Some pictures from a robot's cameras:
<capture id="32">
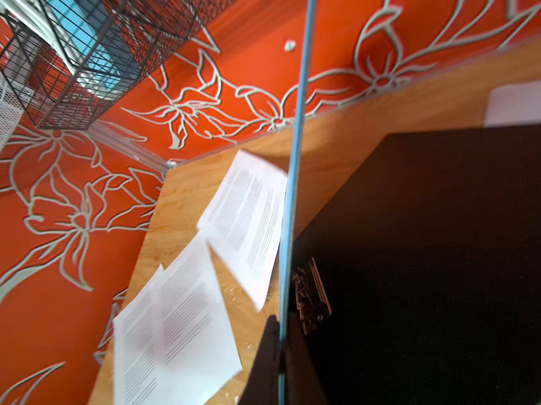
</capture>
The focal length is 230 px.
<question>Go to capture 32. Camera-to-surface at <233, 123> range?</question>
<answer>576 mm.</answer>
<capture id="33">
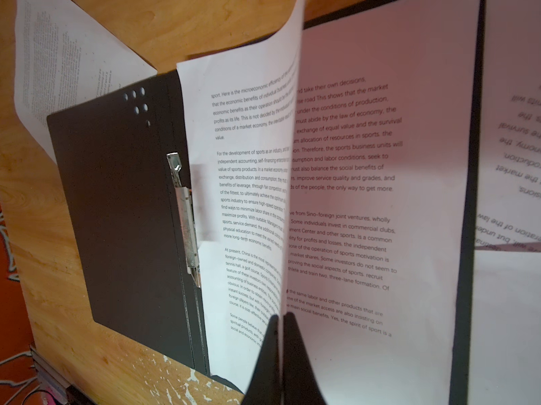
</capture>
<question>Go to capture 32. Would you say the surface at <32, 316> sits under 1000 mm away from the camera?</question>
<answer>Yes.</answer>
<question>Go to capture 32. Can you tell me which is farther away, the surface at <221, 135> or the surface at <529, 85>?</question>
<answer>The surface at <221, 135>.</answer>
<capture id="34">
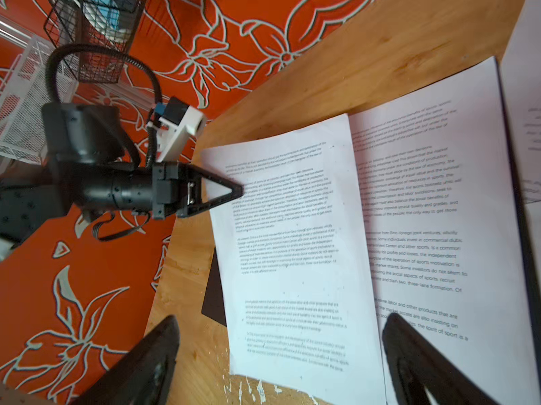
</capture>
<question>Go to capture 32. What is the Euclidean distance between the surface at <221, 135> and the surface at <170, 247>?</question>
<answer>313 mm.</answer>
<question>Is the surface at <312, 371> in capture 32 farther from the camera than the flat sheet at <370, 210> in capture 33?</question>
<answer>No.</answer>
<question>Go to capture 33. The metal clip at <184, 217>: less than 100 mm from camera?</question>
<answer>No.</answer>
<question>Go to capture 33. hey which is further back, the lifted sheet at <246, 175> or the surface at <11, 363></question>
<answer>The surface at <11, 363>.</answer>
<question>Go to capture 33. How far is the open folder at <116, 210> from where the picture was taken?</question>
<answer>302 mm.</answer>
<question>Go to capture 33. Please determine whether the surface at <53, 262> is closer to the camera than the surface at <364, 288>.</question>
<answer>No.</answer>
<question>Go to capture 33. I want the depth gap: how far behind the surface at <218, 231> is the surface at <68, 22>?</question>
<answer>61 mm.</answer>
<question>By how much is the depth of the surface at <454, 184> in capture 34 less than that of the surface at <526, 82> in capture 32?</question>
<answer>58 mm.</answer>
